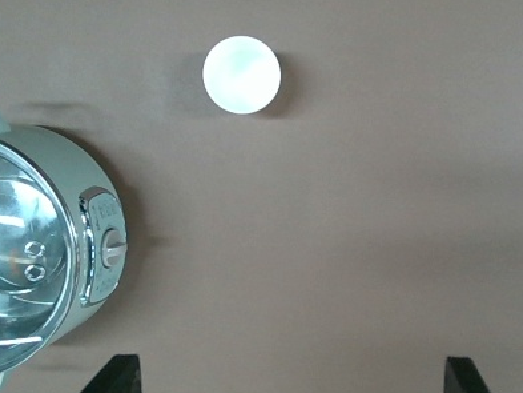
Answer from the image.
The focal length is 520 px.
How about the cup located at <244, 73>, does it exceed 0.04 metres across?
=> Yep
